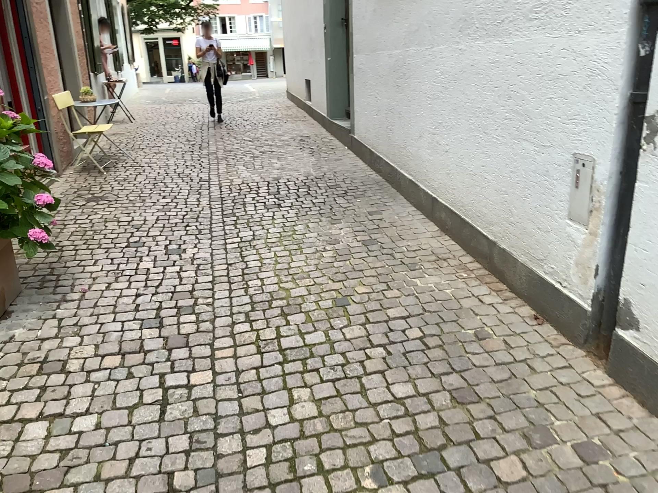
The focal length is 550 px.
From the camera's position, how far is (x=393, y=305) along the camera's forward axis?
2848 millimetres

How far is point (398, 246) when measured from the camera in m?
3.62

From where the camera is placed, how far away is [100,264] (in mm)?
3494

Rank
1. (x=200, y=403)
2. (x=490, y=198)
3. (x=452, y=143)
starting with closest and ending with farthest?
1. (x=200, y=403)
2. (x=490, y=198)
3. (x=452, y=143)

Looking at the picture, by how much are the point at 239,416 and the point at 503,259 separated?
1.68 meters

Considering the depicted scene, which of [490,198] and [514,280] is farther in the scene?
[490,198]

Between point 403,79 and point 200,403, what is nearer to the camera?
point 200,403

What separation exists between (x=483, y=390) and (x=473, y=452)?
1.13ft

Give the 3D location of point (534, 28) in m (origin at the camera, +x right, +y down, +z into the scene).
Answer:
(0.97, -1.00, 2.51)

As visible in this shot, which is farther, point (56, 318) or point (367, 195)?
point (367, 195)

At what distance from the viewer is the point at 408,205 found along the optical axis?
14.6ft

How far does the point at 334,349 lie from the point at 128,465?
3.25 ft

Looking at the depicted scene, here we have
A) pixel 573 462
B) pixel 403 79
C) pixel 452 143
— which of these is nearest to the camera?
pixel 573 462

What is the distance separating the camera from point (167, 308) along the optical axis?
2949mm

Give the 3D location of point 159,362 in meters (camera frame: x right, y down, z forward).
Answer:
(-0.74, 0.52, 2.46)

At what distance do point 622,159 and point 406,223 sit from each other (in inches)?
82.2

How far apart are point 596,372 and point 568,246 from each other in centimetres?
55

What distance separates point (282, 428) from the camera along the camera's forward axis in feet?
6.66

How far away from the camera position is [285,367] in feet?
7.86

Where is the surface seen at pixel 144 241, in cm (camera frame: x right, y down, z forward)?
(-127, -4, 388)

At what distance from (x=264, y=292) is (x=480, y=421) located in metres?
1.47

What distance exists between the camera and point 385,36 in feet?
15.6

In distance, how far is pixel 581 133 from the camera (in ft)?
7.39
